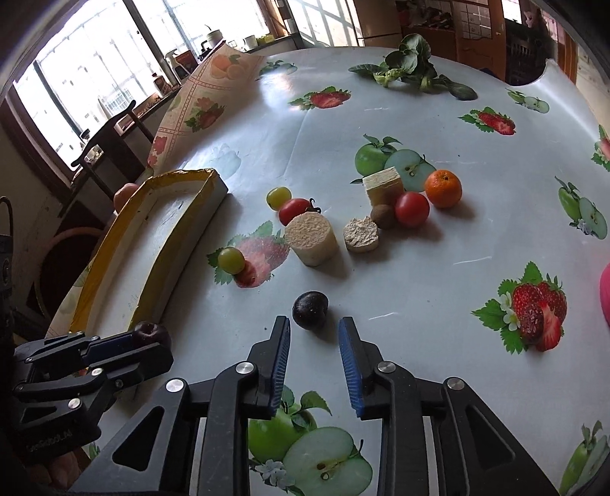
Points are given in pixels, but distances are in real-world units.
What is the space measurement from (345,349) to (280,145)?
27.6 cm

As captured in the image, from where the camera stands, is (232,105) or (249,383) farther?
(232,105)

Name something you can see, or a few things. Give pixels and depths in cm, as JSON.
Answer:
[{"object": "tangerine", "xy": [443, 188], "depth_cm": 17.1}]

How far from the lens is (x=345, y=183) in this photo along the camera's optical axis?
0.767 ft

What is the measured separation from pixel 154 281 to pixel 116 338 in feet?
0.32

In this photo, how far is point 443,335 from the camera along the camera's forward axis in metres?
0.14

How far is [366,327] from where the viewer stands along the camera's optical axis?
156mm

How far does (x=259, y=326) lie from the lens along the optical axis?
0.593 feet

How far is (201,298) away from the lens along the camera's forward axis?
0.21 meters

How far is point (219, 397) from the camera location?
2.42 inches

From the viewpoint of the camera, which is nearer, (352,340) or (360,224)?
(352,340)

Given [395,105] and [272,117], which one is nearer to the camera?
[395,105]

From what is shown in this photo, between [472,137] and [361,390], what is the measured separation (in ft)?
0.99

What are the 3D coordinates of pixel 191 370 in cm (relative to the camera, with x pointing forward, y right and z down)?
(17.3, -10.5, 9.5)

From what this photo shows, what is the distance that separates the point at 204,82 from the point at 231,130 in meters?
0.19

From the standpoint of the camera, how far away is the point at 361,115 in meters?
0.27

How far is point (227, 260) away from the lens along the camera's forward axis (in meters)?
0.20

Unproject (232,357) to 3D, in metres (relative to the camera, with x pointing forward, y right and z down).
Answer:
(0.171, -0.063, 0.076)
